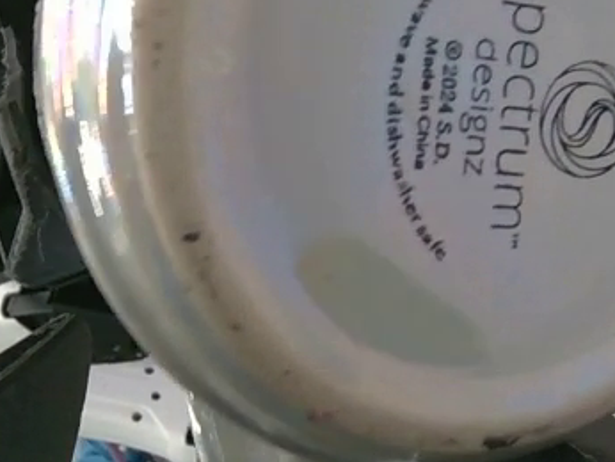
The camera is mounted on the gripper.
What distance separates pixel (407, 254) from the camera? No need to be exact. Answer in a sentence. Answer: From where the picture was taken, pixel (407, 254) is about 7cm away.
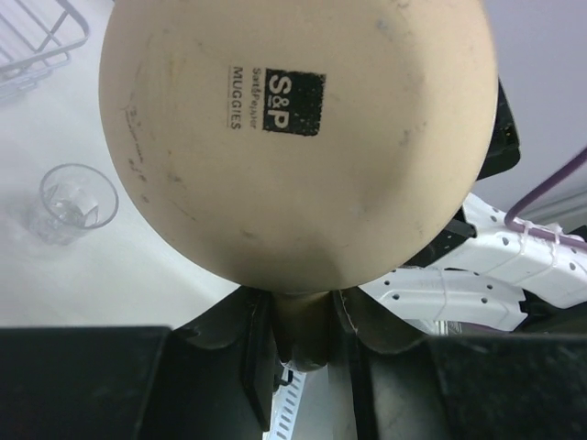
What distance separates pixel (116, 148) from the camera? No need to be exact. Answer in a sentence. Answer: From where the picture was taken, pixel (116, 148) is about 8cm away.
